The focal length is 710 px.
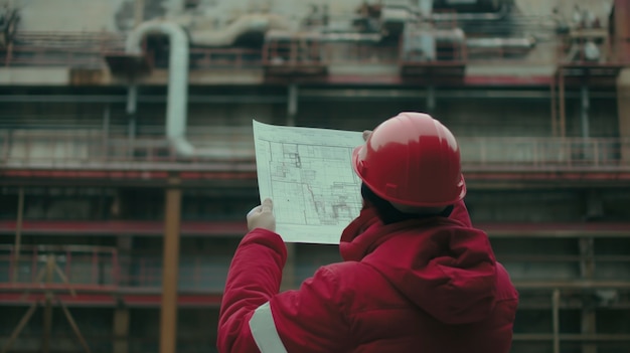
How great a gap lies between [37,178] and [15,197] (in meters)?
1.32

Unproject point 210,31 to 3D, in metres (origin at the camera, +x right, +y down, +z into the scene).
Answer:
(-2.03, -2.83, 13.95)

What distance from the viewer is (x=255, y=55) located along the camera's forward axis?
14.0 meters

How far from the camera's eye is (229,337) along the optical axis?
50.5 inches

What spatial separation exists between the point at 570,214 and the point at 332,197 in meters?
11.8

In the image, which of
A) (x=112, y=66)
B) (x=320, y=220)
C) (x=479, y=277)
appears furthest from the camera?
(x=112, y=66)

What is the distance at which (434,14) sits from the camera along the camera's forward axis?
45.9 ft

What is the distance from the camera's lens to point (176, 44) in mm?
13180

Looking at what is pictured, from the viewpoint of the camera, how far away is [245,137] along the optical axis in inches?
516

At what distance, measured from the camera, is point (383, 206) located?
4.30 feet

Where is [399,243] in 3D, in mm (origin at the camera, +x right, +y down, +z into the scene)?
(144, 115, 1221)

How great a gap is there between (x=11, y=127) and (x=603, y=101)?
442 inches

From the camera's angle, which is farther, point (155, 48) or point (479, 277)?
point (155, 48)

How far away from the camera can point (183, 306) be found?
11.3 m

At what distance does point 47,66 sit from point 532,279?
9.75 meters

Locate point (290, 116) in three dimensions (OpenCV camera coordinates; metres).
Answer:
(-0.46, -1.12, 13.20)

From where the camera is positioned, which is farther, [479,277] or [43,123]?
[43,123]

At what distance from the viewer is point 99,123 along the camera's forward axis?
1364 centimetres

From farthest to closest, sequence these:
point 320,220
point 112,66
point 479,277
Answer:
point 112,66 → point 320,220 → point 479,277

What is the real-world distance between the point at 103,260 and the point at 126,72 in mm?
3660

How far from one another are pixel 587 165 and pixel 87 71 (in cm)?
919

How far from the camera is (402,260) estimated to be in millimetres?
1183

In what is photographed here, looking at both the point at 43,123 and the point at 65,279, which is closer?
the point at 65,279
